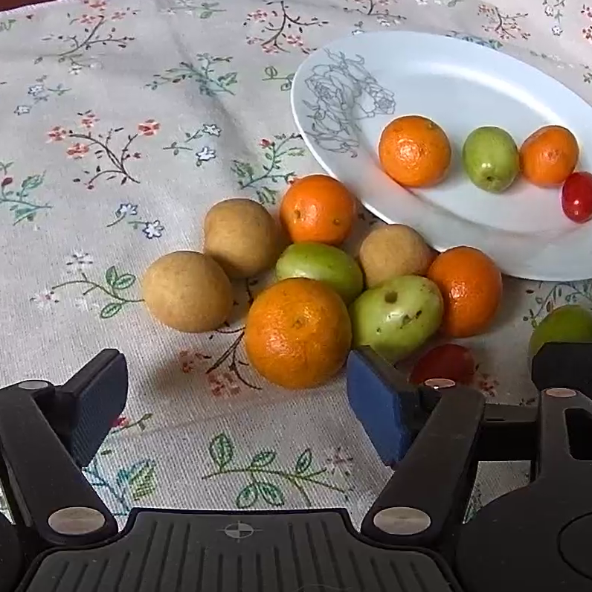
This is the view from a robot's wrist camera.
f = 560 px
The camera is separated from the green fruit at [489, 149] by 237 mm.
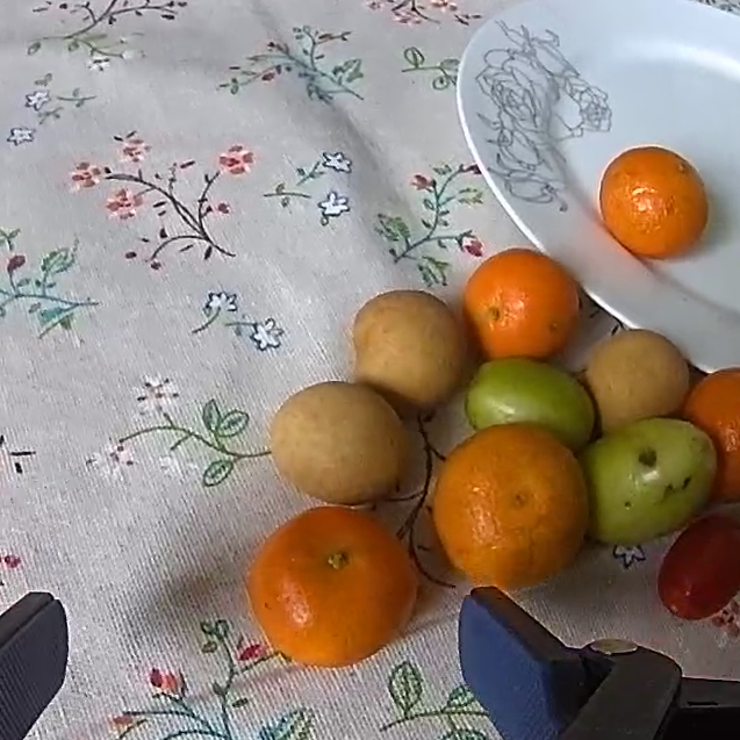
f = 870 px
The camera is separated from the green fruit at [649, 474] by 172 mm.
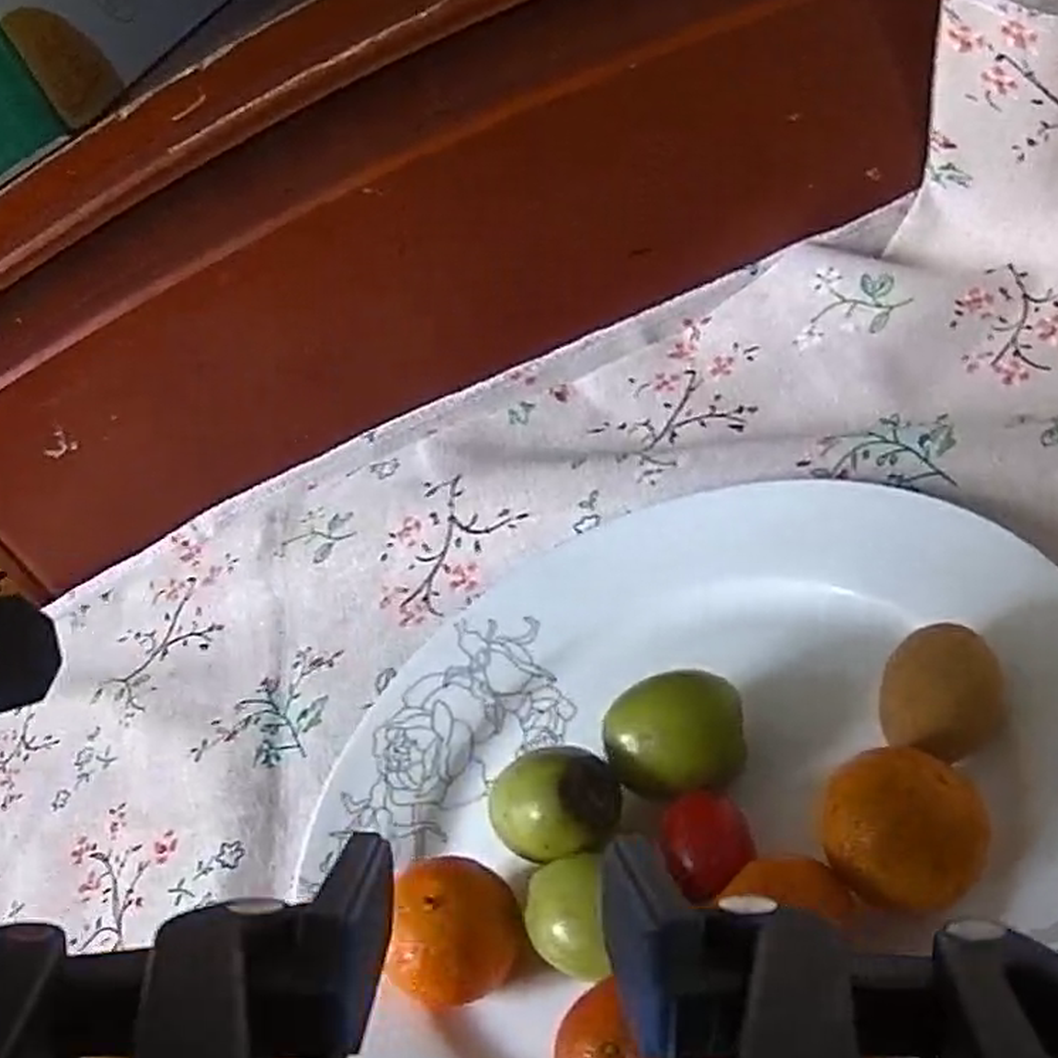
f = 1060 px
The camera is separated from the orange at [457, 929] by 220 mm.
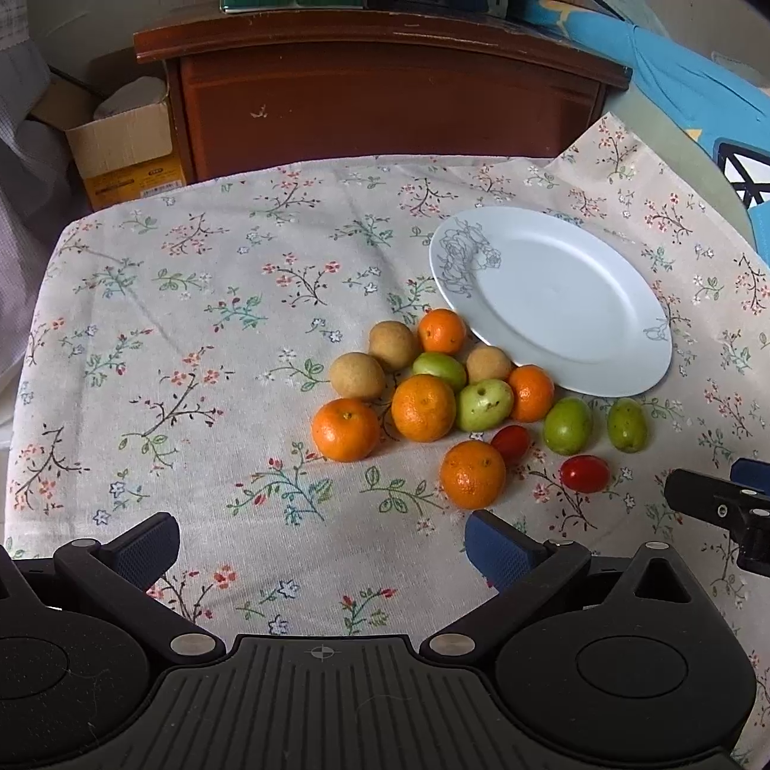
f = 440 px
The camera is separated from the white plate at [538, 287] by 302 mm.
